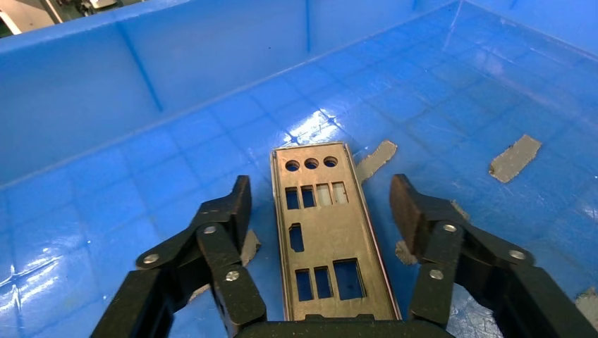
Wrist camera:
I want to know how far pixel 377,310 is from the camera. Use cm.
Its depth is about 14.4 centimeters.
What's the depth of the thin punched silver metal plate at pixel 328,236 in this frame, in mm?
The thin punched silver metal plate at pixel 328,236 sits about 168 millimeters away.
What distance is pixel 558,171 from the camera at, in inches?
7.6 inches from the camera.
